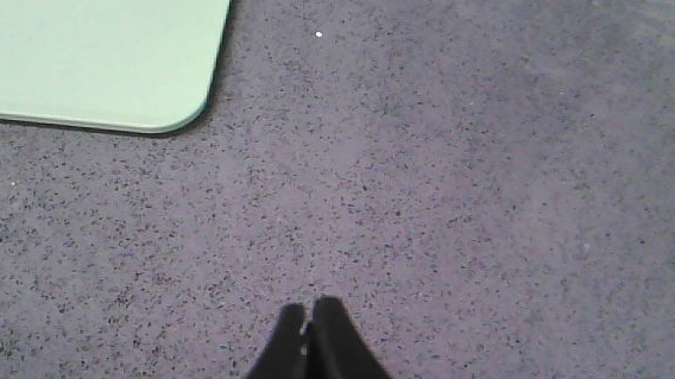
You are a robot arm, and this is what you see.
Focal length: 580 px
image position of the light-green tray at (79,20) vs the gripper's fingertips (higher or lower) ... higher
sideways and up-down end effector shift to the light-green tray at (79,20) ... left by 6.8 inches, then up by 1.3 inches
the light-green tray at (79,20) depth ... 17.1 inches
